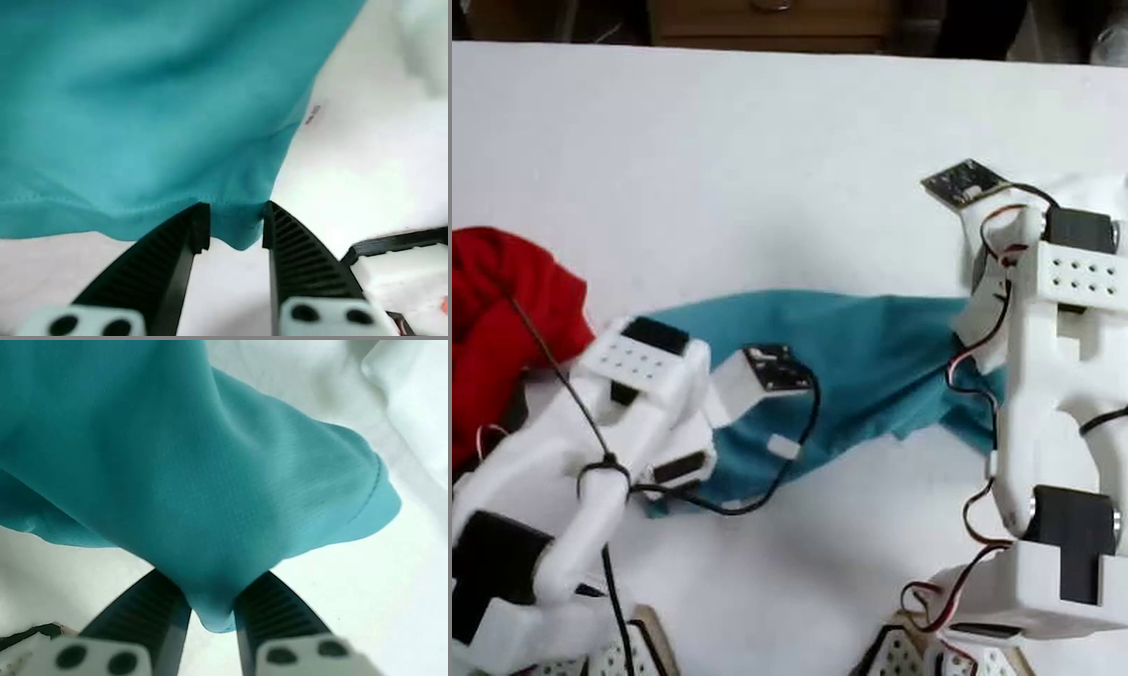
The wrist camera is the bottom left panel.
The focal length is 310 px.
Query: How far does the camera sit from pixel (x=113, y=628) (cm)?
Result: 8.5 cm
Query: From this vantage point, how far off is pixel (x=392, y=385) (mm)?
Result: 146 mm
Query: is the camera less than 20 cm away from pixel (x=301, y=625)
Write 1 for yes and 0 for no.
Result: 1
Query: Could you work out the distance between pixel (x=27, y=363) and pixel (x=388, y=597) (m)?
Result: 0.240 m
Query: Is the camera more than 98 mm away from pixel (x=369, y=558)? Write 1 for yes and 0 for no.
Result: 1
